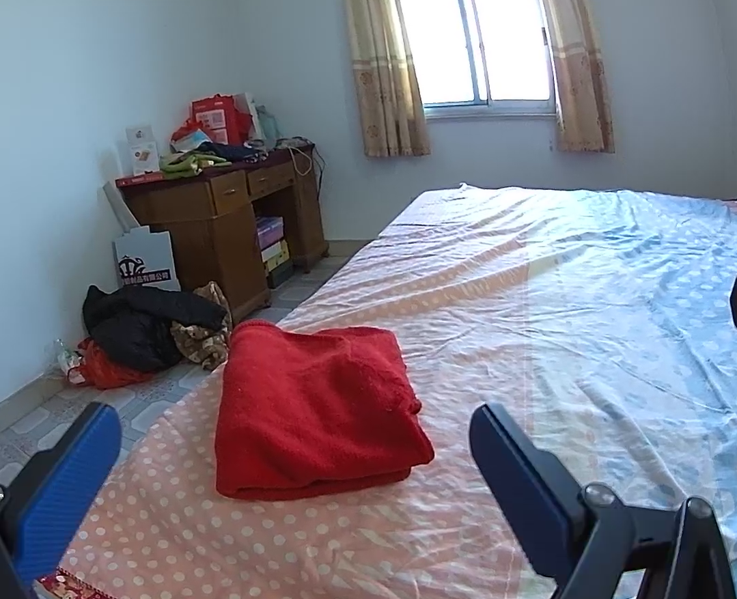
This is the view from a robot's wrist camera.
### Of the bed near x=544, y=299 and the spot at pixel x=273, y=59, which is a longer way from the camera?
The spot at pixel x=273, y=59

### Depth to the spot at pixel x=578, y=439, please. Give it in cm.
35.4 cm

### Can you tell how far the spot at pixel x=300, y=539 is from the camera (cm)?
28.1 cm

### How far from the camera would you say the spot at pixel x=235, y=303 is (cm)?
185.8 cm

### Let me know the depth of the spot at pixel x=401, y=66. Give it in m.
2.099 m

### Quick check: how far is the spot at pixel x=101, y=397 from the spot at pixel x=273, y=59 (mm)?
2233 mm

